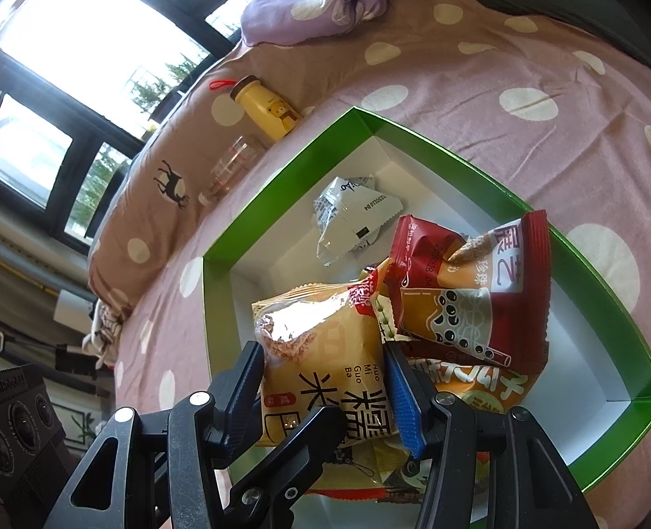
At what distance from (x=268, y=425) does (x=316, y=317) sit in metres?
0.056

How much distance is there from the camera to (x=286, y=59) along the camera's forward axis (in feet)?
1.284

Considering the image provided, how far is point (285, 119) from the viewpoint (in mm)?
425

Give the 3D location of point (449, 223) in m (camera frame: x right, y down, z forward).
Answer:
(0.094, -0.032, 0.189)

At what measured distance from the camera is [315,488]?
0.342 ft

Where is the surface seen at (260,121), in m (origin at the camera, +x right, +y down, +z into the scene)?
(-0.117, -0.265, 0.438)

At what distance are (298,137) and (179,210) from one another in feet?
1.085

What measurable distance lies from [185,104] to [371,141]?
1.545 feet

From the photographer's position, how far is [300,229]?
27.2 centimetres

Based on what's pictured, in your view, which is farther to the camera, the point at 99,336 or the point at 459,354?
the point at 99,336

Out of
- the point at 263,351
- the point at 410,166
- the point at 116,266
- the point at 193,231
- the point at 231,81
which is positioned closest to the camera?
the point at 263,351

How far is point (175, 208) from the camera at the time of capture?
1.762 feet

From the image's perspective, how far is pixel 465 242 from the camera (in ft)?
0.352

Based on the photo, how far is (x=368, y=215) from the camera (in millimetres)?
201

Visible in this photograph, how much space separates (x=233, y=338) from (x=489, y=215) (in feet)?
0.678

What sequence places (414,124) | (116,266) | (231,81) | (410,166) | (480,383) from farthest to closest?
(116,266)
(231,81)
(414,124)
(410,166)
(480,383)

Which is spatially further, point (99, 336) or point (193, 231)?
point (99, 336)

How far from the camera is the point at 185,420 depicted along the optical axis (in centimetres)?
6.2

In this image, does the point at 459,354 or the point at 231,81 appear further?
the point at 231,81

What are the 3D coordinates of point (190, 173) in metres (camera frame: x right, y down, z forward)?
(-0.287, -0.198, 0.502)

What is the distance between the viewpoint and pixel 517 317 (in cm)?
8.1

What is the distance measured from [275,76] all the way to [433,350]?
516mm

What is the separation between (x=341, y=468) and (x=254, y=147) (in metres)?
0.506
